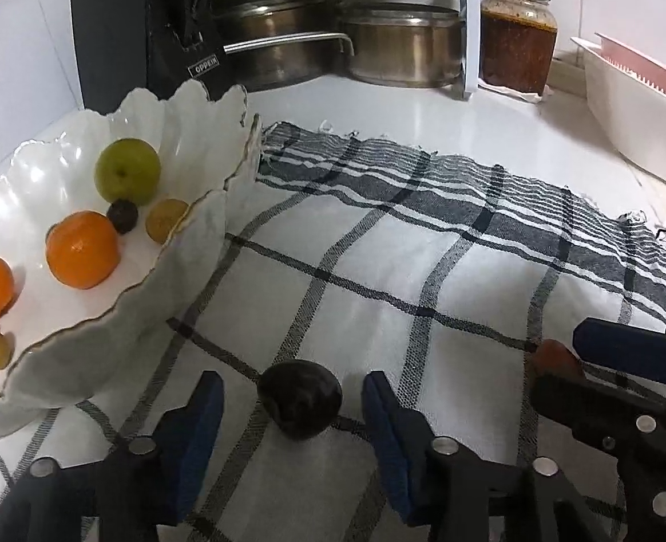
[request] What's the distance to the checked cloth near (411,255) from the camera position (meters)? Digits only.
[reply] 0.18
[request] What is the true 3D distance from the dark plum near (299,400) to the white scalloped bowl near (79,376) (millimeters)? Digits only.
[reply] 75
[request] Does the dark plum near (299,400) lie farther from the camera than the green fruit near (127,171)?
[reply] No
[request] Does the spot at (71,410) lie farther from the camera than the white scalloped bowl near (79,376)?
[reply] Yes
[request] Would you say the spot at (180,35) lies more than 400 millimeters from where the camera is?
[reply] No
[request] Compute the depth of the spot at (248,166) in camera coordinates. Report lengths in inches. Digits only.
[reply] 6
